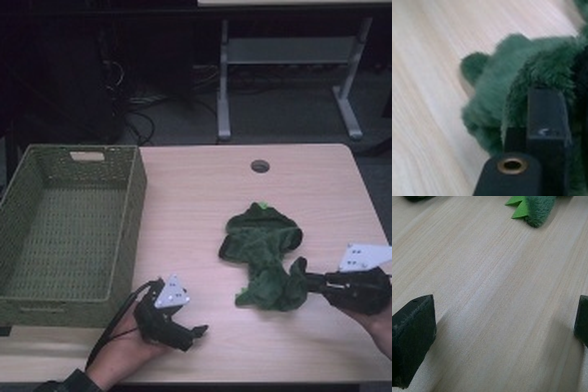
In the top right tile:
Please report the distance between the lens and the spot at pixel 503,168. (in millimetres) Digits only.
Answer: 71
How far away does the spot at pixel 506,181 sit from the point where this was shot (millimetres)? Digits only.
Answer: 66
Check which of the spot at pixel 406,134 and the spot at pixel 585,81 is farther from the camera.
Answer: spot at pixel 406,134
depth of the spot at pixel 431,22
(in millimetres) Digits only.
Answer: 269
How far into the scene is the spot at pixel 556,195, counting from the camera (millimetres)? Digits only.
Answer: 75
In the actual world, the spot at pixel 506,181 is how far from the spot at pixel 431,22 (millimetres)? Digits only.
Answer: 219
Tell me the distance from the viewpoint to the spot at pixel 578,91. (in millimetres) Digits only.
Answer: 101
